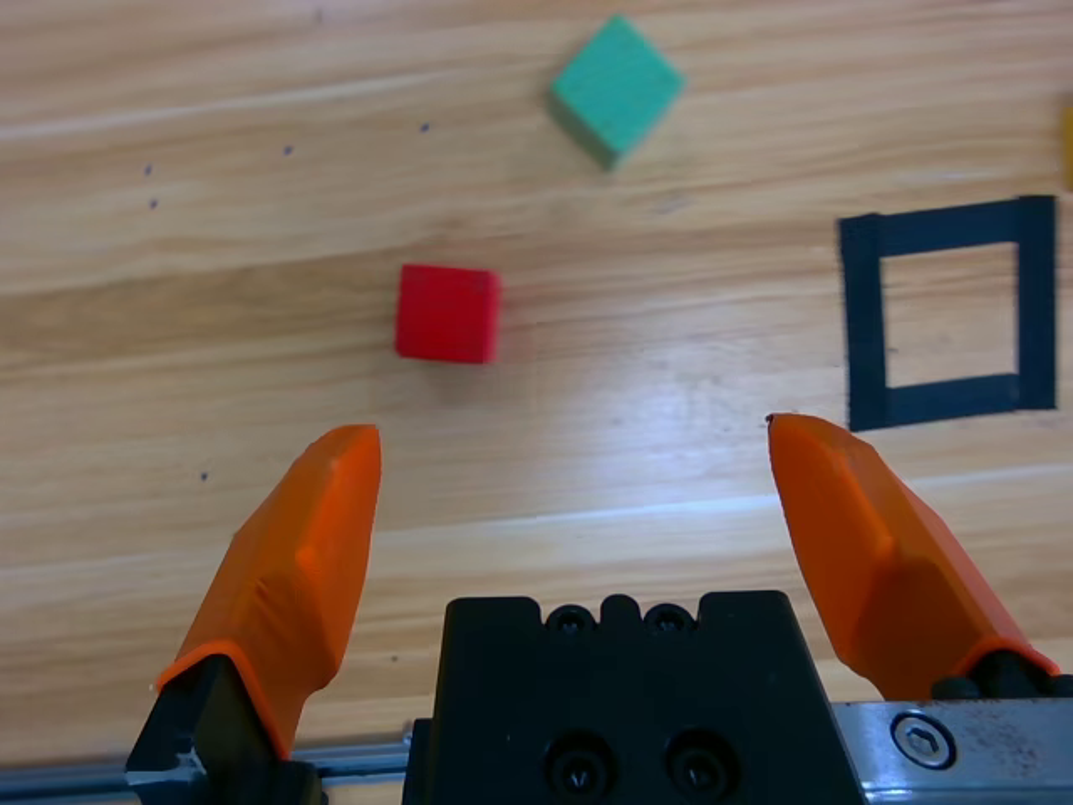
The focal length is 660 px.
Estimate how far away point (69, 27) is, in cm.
30.8
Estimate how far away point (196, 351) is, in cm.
32.6
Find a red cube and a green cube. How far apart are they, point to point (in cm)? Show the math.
Red cube: at (448, 306), depth ≈ 28.0 cm
Green cube: at (612, 93), depth ≈ 26.7 cm
Offset across the image ≈ 10.9 cm
Depth offset = 28.0 − 26.7 = 1.3 cm
Distance = √(offset across the image² + depth offset²) = √(10.9² + 1.3²) = 11.0 cm
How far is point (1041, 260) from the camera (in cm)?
30.9
